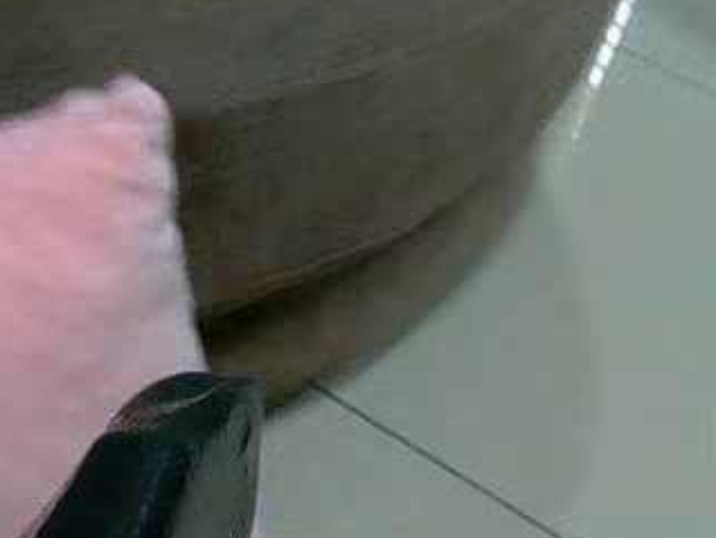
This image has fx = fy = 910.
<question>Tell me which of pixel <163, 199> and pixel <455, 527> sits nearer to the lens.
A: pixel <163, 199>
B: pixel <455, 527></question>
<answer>A</answer>
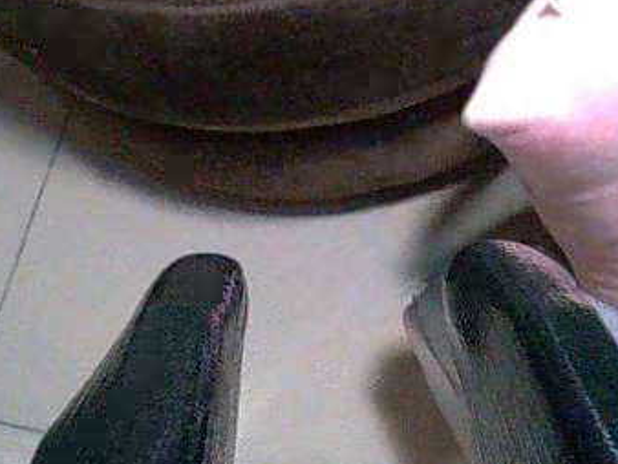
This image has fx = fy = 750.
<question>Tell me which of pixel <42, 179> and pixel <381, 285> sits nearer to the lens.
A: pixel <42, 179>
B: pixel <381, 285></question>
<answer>B</answer>
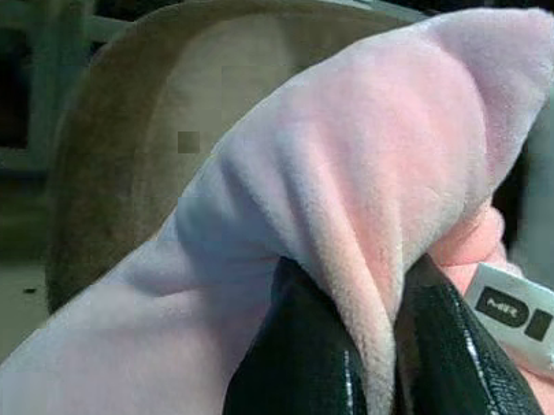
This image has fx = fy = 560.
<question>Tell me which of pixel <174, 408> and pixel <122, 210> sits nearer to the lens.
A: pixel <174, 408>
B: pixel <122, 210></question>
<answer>A</answer>
